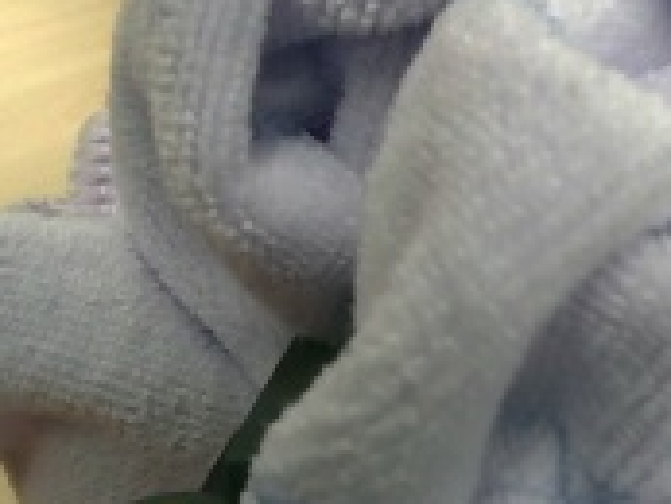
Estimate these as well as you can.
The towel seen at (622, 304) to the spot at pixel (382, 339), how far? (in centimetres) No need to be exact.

2 cm

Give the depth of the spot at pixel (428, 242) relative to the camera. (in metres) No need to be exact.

0.07 m

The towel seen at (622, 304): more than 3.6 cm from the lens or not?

yes

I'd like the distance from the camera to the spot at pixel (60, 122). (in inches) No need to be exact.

16 in

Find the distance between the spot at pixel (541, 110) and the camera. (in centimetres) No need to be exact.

6 cm

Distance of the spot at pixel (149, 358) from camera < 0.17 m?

yes

